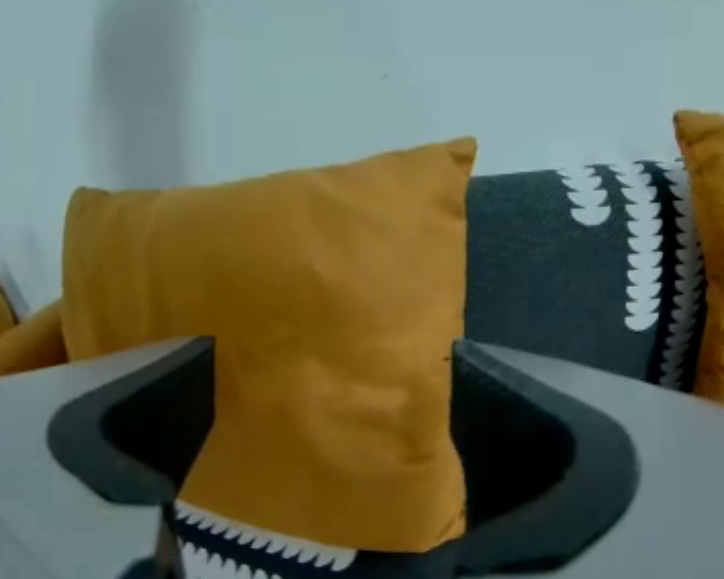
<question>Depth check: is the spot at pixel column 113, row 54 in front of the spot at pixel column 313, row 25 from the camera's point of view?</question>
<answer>no</answer>
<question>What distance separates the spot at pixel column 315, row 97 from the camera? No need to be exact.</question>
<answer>approximately 12 in</answer>
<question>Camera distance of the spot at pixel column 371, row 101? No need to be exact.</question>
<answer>approximately 12 in</answer>
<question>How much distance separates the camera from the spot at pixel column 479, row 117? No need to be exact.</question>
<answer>approximately 11 in</answer>
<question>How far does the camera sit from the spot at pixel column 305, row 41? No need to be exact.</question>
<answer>approximately 11 in</answer>
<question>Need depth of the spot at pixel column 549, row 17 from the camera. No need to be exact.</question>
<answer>approximately 8 in</answer>
